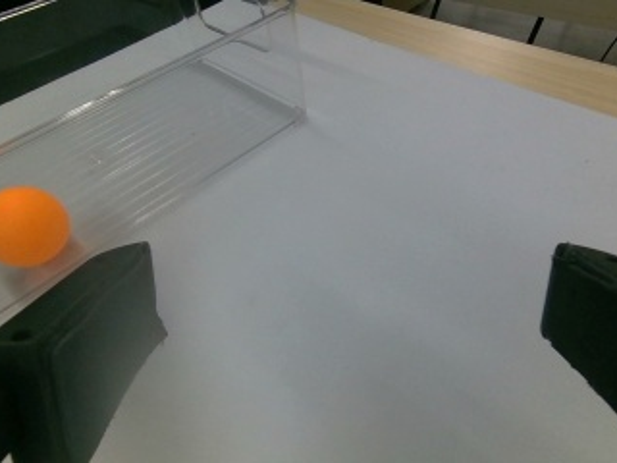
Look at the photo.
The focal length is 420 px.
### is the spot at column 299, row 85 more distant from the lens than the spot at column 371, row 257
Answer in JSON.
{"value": true}

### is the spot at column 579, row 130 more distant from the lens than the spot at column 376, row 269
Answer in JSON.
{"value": true}

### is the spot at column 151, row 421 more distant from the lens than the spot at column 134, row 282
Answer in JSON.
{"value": true}

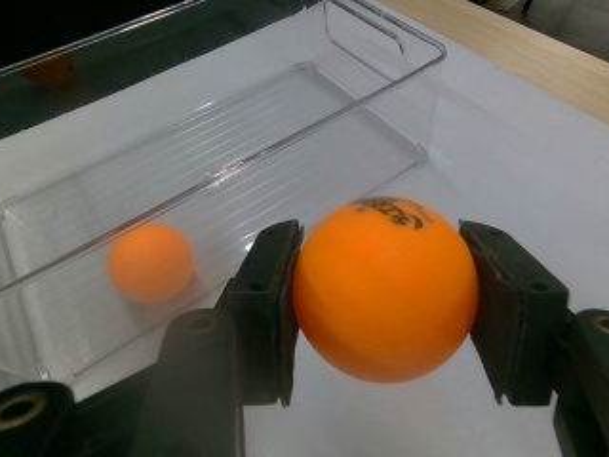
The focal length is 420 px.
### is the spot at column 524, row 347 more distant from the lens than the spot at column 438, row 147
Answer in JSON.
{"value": false}

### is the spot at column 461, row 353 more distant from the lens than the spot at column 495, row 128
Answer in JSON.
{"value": false}

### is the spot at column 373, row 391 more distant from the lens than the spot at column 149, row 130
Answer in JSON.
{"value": false}

